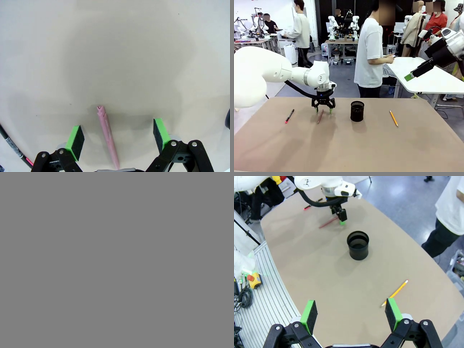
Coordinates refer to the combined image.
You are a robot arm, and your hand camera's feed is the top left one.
Need depth of point column 13, row 112 from the camera.
A: 14.9 cm
B: 27.5 cm
A

whats closer to the camera point column 88, row 78 or the reddish-brown pen at column 108, row 137
A: point column 88, row 78
B: the reddish-brown pen at column 108, row 137
A

What's the range from the camera to point column 157, row 59?
A: 11.7 cm
B: 5.3 cm
A

the depth at point column 200, row 115?
A: 31.5 cm
B: 66.5 cm
C: 14.9 cm
D: 140.3 cm
C

Estimate how far from the lens point column 150, row 80 is.
A: 8.2 cm
B: 19.6 cm
C: 12.7 cm
C

If I drew a straight line from the reddish-brown pen at column 108, row 137 to point column 88, row 78, how long would it be?
A: 8.1 cm
B: 17.5 cm
A

